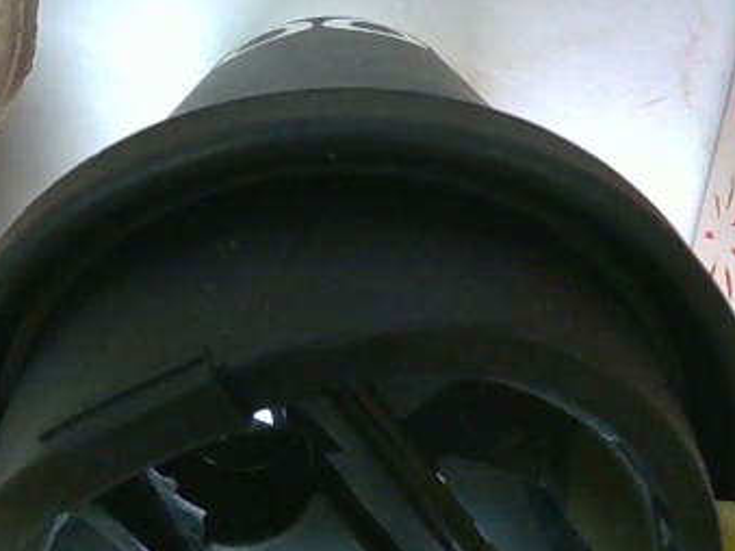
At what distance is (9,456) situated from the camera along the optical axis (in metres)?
0.071

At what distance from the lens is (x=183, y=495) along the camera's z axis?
0.075 metres

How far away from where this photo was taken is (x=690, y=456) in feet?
0.240

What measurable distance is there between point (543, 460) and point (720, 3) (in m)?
0.136

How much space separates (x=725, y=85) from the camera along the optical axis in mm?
184

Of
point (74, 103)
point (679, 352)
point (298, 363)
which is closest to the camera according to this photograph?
point (298, 363)

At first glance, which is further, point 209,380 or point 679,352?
point 679,352

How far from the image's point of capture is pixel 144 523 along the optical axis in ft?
0.246

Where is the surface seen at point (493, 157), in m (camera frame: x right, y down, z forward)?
(0.011, -0.010, 0.074)

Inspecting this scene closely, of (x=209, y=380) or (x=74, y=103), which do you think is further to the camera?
(x=74, y=103)

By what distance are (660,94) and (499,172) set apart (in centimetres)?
12.4

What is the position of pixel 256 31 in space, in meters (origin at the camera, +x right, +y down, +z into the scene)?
(-0.023, -0.050, 0.173)

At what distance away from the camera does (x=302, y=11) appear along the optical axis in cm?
17.2

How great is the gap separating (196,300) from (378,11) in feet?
0.388

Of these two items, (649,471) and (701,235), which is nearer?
(649,471)

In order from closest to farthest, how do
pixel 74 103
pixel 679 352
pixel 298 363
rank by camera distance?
pixel 298 363 → pixel 679 352 → pixel 74 103

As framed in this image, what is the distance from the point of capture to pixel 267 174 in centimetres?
7.6

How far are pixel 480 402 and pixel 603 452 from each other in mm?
12

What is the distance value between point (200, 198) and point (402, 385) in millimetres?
25

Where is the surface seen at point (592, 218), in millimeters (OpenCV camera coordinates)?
(20, -5, 78)

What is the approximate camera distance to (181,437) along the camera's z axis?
66 millimetres

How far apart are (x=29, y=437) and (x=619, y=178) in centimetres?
5.7

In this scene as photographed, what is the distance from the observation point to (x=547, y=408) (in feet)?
0.237
